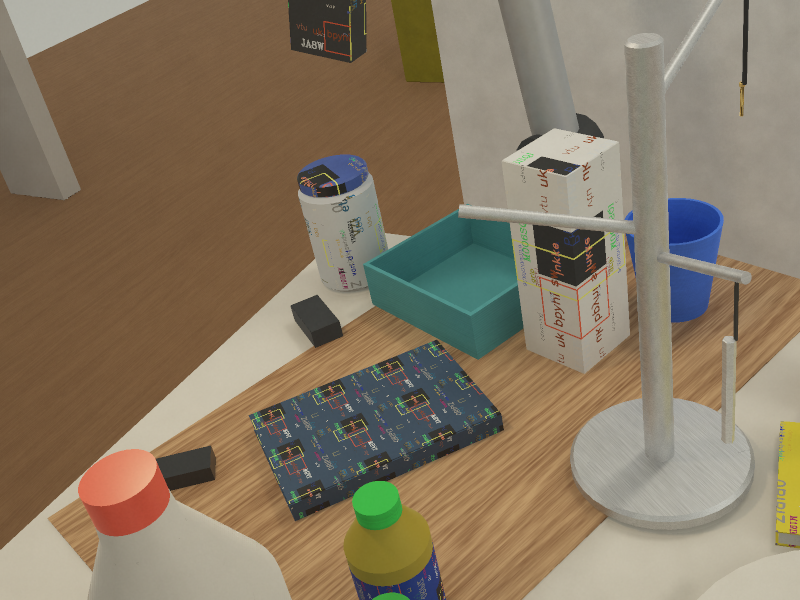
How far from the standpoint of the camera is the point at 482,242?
1.05m

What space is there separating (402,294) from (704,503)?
380 millimetres

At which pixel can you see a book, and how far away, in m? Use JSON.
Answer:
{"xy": [372, 427], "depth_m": 0.794}

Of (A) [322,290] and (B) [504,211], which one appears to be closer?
(B) [504,211]

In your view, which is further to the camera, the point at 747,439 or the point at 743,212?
the point at 743,212

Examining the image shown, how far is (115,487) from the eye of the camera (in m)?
0.34

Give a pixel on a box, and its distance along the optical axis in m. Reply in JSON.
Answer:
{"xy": [569, 261], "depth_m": 0.770}

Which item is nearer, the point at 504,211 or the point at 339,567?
the point at 504,211

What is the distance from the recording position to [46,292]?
2.90 metres

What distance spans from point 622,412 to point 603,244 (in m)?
0.14

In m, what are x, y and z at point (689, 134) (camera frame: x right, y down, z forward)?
(0.379, -0.217, 1.195)

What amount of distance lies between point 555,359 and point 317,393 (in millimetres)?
224

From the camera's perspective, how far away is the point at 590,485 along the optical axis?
69.8 cm

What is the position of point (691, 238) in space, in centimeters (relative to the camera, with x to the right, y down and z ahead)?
(28.3, -6.0, 88.6)

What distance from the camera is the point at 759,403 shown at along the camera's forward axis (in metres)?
0.76

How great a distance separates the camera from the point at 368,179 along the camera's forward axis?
3.239 feet

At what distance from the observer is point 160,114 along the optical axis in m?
4.17

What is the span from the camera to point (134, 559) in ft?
1.13

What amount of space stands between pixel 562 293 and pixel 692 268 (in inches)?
9.11
